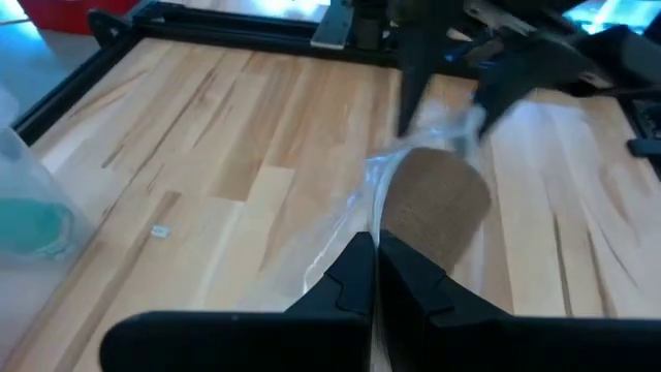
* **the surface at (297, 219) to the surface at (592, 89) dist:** 26 cm
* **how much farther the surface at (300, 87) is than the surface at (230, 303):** 19 cm
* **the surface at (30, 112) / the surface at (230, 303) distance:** 35 cm
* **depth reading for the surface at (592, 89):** 21 cm
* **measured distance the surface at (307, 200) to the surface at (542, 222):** 25 cm
